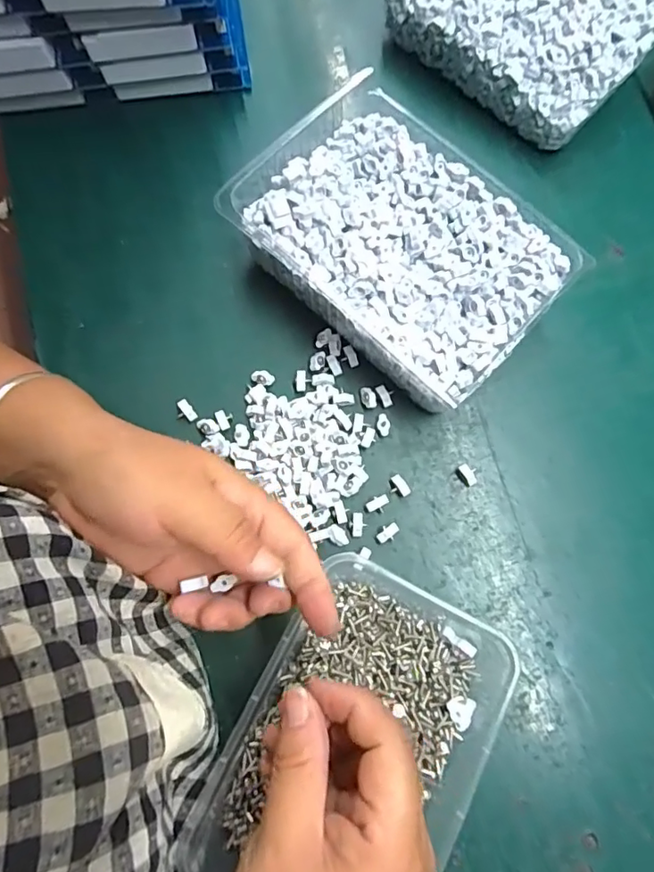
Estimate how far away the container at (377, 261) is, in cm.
32.7
